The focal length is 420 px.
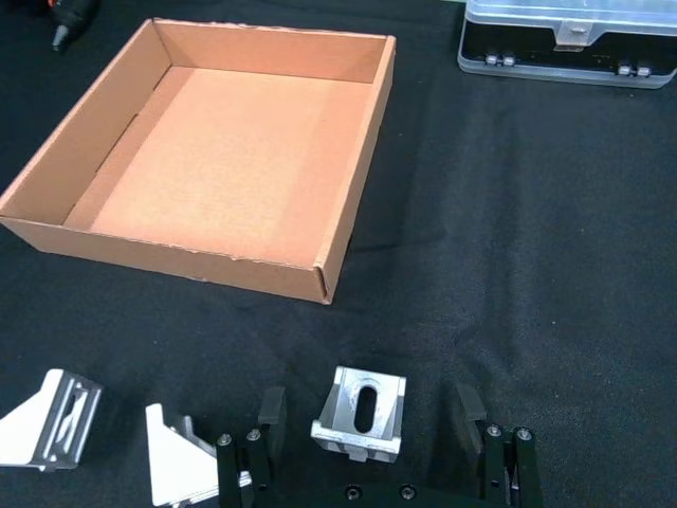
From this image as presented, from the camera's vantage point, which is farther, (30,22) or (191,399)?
(30,22)

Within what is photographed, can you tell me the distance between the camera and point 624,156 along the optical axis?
280 mm

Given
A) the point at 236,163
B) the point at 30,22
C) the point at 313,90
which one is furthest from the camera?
the point at 30,22

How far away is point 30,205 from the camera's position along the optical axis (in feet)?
0.83

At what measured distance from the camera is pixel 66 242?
0.25m

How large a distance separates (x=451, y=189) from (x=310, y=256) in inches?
4.08

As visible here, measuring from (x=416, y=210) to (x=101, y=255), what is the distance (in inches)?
7.80

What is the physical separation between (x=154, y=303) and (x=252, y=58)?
215mm

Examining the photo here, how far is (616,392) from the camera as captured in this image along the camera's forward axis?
204 millimetres

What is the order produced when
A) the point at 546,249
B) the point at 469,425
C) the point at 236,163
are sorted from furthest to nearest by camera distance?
the point at 236,163, the point at 546,249, the point at 469,425

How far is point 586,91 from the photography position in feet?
1.03

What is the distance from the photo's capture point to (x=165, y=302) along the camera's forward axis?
245 mm

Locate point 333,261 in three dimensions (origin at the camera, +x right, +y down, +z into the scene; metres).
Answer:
(-0.002, 0.004, 0.222)

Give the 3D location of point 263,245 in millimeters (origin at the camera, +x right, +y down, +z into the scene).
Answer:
(-46, -6, 258)

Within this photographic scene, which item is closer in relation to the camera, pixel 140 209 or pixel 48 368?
pixel 48 368

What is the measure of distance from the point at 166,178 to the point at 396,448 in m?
0.23

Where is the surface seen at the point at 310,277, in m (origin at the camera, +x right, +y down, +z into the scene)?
(-0.014, 0.012, 0.211)

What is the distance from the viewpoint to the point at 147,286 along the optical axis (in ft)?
0.82

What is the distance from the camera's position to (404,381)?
0.20 m

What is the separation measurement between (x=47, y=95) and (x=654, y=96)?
0.49 m

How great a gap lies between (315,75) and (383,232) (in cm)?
16.0

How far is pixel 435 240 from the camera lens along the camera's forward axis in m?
0.26

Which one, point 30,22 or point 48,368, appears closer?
point 48,368
